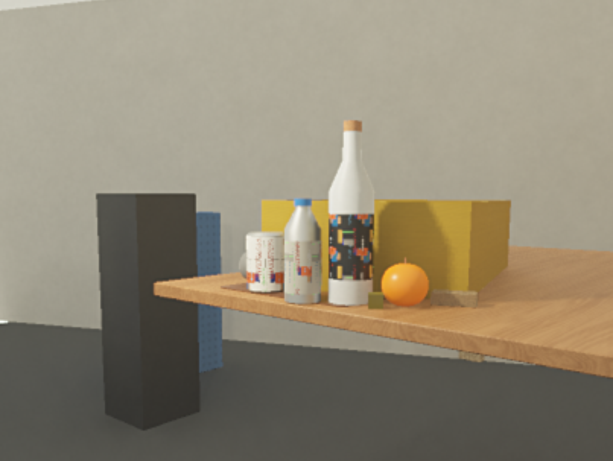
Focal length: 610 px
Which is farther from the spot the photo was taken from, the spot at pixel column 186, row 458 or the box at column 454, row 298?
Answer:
Depth comparison of the spot at pixel column 186, row 458 and the box at column 454, row 298: the farther is the spot at pixel column 186, row 458.
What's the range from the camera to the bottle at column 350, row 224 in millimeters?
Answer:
By my estimate, the bottle at column 350, row 224 is 995 mm from the camera.
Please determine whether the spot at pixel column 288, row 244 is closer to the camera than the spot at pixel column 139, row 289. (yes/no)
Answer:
Yes.
